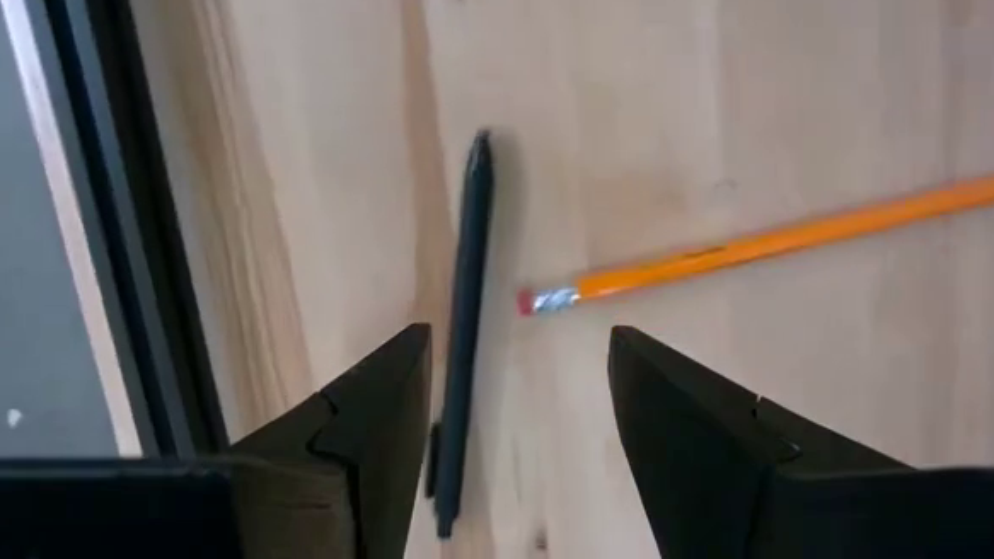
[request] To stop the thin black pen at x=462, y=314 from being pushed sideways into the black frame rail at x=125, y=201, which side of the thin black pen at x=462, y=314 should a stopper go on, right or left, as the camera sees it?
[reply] left
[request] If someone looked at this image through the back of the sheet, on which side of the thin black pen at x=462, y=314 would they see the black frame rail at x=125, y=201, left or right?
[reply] right
